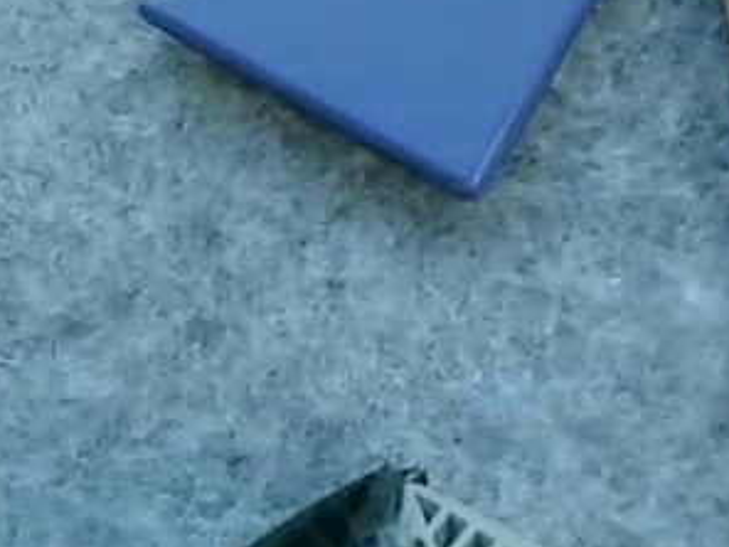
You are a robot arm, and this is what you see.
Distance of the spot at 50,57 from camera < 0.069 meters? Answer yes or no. No
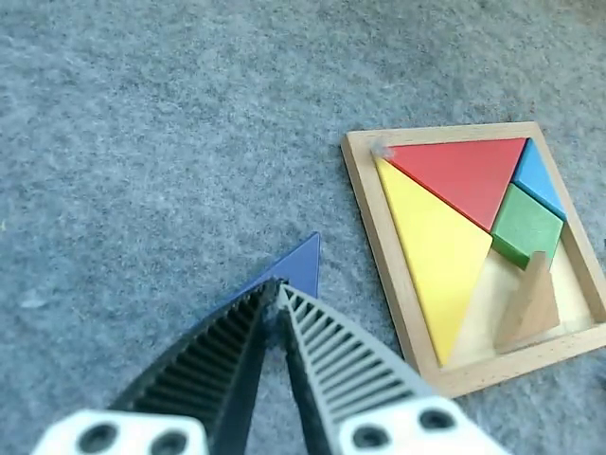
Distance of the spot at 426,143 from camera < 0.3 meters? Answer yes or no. Yes
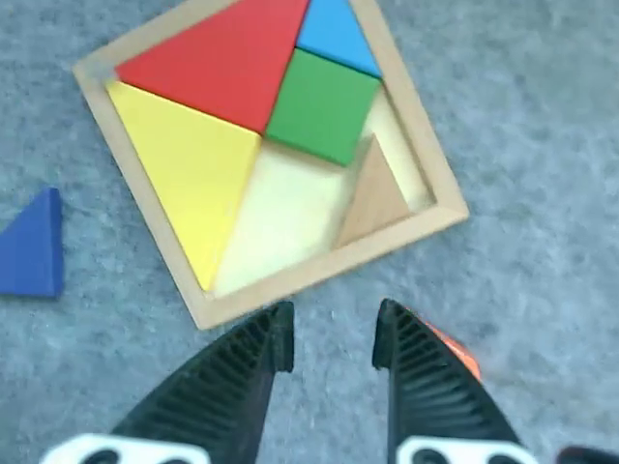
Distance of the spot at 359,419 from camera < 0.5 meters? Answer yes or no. Yes
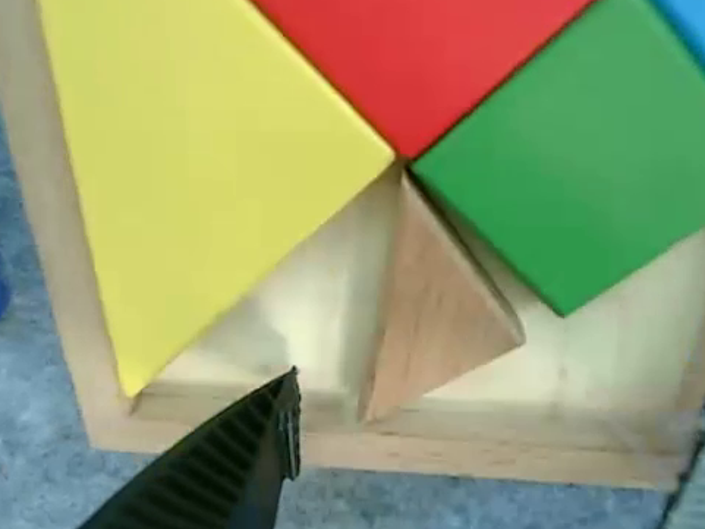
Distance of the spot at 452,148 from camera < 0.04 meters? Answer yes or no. No
